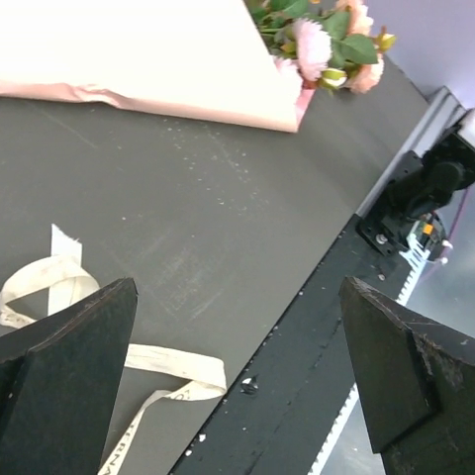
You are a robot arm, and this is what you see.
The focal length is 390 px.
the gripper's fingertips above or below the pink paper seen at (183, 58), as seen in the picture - Below
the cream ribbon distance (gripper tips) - 22.9 cm
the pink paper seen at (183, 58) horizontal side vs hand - Left
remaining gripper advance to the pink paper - 32.1 cm
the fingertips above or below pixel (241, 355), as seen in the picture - Above
